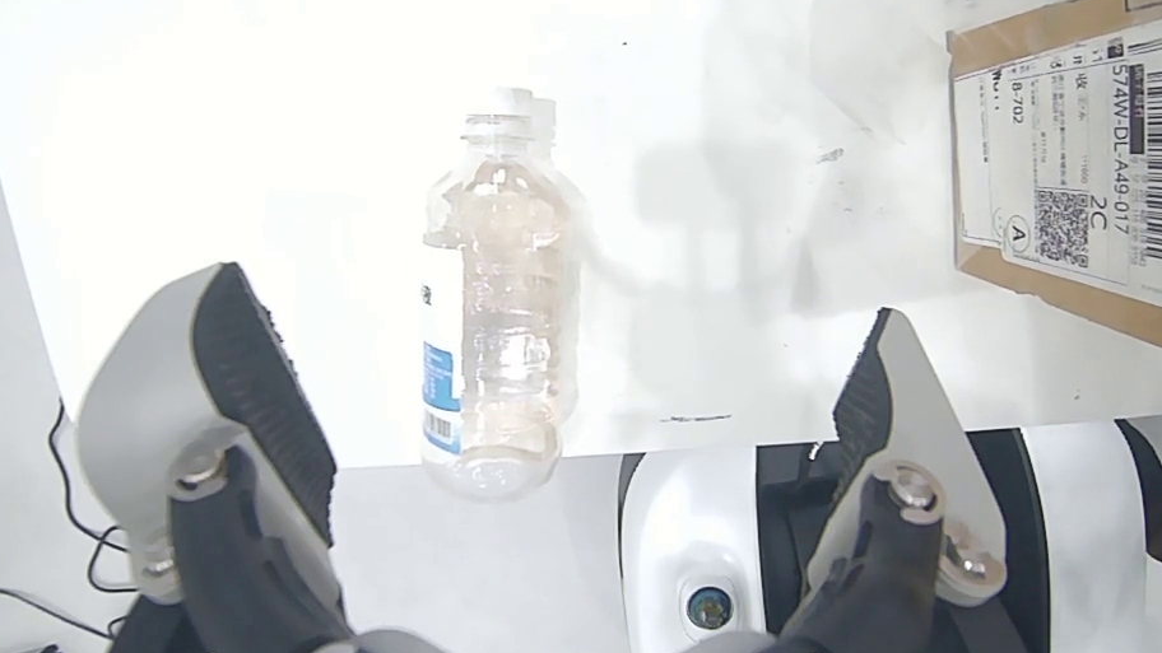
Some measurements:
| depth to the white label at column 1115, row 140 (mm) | 186 |
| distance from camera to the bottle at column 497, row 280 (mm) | 268 |
